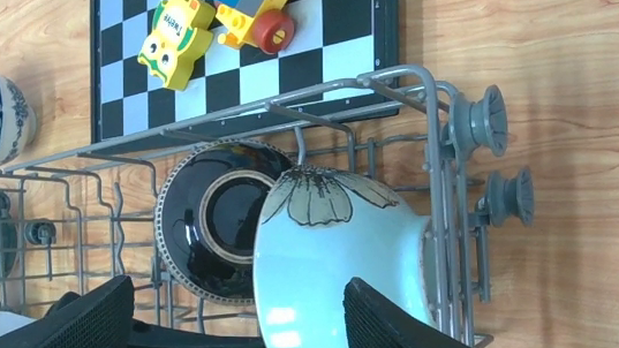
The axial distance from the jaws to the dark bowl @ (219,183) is 0.116m.
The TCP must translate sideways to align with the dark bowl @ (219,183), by 0.016m to the left.
